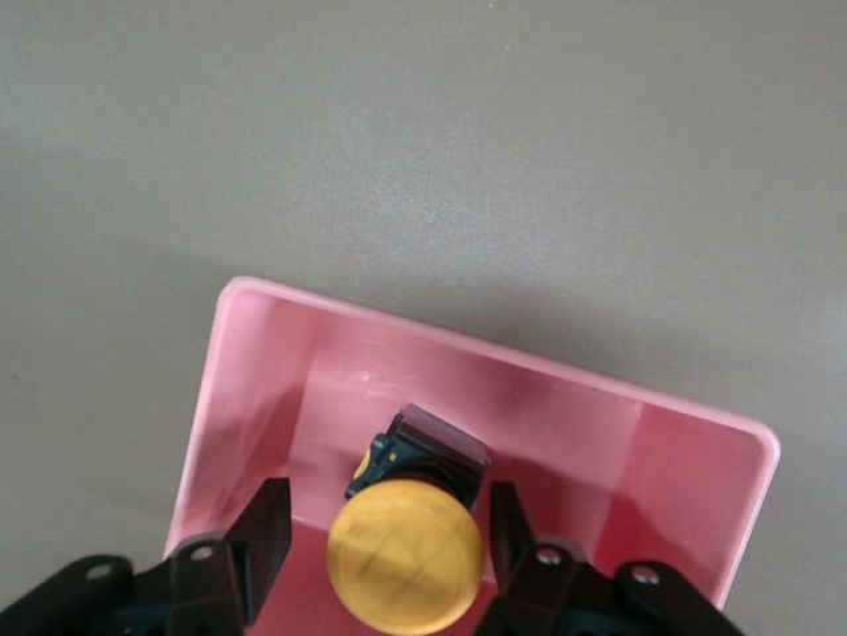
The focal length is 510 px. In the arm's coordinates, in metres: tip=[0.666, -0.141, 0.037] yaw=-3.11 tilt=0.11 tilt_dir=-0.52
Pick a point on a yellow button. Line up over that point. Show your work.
Yellow button: pixel (404, 550)
Where the gripper would land: (393, 506)
Gap right in the picture ~ 0.009 m
Gap up in the picture ~ 0.009 m (measured parallel to the ground, though from here the point appears below the landing spot)
Picture right, in the arm's axes = (cos(yaw), sin(yaw)) = (cos(-3.11), sin(-3.11)) = (-1.000, -0.032)
Picture up, in the arm's axes = (-sin(yaw), cos(yaw)) = (0.032, -1.000)
Move = gap right * picture right + gap up * picture up = 0.009 * (-1.000, -0.032) + 0.009 * (0.032, -1.000) = (-0.009, -0.009) m
Goal = tip + move = (0.666, -0.141) + (-0.009, -0.009) = (0.657, -0.150) m
Length of the move = sqrt((-0.009)**2 + (-0.009)**2) = 0.013 m
Lined up already (within 0.02 m)? 0.013 < 0.02, so yes
